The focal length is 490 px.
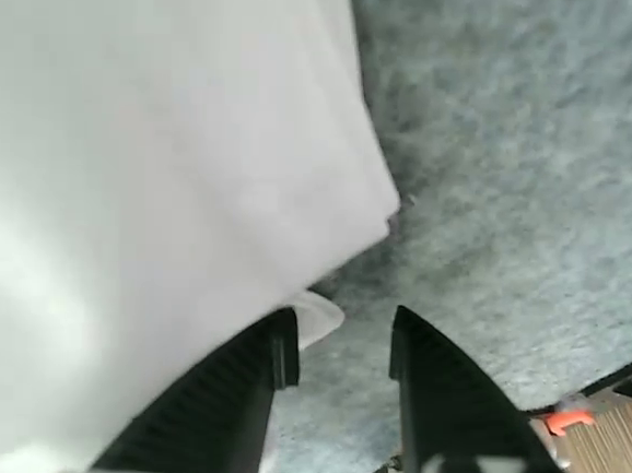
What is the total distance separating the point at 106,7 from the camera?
67 millimetres

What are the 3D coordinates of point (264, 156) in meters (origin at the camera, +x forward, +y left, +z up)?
(0.089, 0.009, 0.014)

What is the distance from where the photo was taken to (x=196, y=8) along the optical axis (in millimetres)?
69

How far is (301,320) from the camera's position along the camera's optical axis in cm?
12.5

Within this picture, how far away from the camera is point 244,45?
0.241 feet

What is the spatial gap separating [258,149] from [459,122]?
38 mm

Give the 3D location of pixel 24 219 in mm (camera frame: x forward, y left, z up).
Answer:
(89, 52, 3)

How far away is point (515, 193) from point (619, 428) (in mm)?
334

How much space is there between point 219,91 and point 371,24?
0.025 metres

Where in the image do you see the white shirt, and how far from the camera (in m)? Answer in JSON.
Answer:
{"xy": [165, 167], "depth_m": 0.087}

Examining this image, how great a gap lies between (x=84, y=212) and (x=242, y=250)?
31 millimetres

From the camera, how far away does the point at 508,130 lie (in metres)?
0.095

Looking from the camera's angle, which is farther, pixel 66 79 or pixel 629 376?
pixel 629 376

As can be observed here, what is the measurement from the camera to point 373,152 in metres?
0.093

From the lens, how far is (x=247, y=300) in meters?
0.116

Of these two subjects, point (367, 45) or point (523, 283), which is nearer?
point (367, 45)

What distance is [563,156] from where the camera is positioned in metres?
0.103

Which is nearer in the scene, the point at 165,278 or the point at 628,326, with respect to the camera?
the point at 165,278
